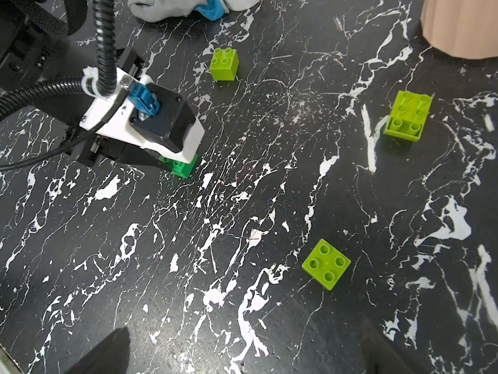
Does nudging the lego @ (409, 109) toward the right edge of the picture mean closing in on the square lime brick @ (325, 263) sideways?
no
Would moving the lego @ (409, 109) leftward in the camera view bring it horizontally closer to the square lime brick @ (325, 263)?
yes
